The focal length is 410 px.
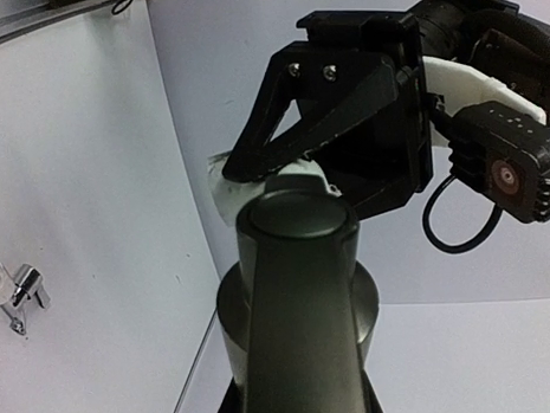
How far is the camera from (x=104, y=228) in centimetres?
57.0

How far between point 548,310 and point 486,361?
9.01 inches

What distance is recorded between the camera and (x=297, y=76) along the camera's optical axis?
0.597 ft

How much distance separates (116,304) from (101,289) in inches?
1.81

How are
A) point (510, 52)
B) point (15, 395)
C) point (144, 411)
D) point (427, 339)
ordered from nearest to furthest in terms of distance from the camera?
point (510, 52) < point (15, 395) < point (144, 411) < point (427, 339)

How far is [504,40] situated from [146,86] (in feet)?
1.97

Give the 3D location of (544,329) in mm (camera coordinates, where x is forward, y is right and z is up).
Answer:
(782, 623, -301)

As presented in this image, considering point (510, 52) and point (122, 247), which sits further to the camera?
point (122, 247)

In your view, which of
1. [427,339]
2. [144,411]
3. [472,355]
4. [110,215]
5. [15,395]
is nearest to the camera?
[15,395]

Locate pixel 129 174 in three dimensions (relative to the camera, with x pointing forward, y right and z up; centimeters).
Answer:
(63.2, -23.6, 4.9)

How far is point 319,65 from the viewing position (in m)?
0.17

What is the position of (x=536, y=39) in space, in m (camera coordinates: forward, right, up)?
(0.200, 0.160, 0.101)

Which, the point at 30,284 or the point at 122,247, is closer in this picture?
the point at 30,284

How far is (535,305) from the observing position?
2.777ft

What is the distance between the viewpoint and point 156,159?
719 mm

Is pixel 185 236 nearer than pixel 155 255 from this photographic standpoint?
No

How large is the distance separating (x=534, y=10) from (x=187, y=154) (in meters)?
0.71

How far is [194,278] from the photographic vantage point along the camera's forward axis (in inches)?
34.07

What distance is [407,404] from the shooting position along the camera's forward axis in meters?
0.73

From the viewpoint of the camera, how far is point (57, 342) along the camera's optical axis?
0.46 metres

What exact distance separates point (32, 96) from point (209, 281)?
0.63 meters

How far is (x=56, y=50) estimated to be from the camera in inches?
17.63

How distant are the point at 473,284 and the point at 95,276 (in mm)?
802
